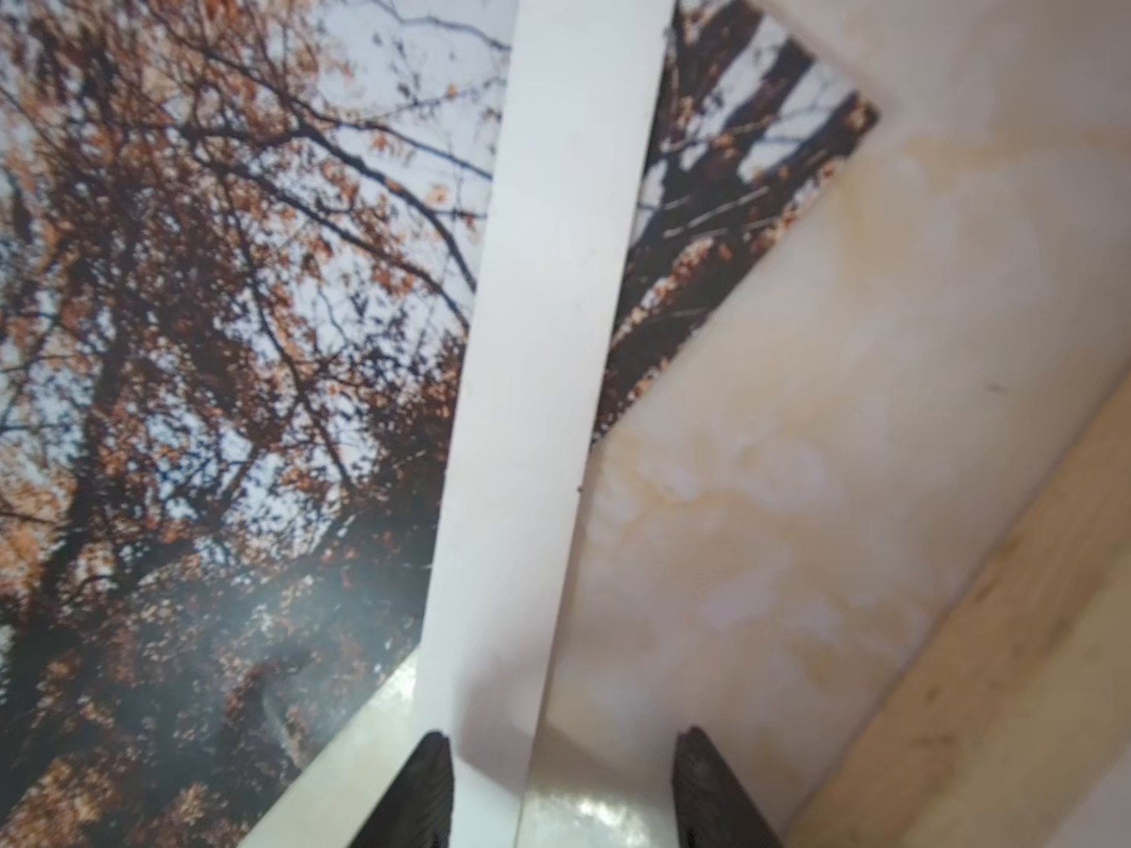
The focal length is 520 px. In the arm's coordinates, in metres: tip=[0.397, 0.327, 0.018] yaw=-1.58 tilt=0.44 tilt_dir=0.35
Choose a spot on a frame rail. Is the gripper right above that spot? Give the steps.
Frame rail: pixel (1066, 601)
Spot straight below the gripper: (552, 743)
Gap right in the picture ~ 0.084 m
Gap up in the picture ~ 0.031 m
Picture right, in the arm's axes = (cos(yaw), sin(yaw)) = (cos(-1.58), sin(-1.58)) = (-0.009, -1.000)
Picture up, in the arm's axes = (-sin(yaw), cos(yaw)) = (1.000, -0.009)
Move = gap right * picture right + gap up * picture up = 0.084 * (-0.009, -1.000) + 0.031 * (1.000, -0.009) = (0.030, -0.084) m
Goal = tip + move = (0.397, 0.327) + (0.030, -0.084) = (0.427, 0.243) m
Distance to move = sqrt(0.030**2 + (-0.084)**2) = 0.089 m
Lined up (within 0.02 m)? 0.089 >= 0.02, so no
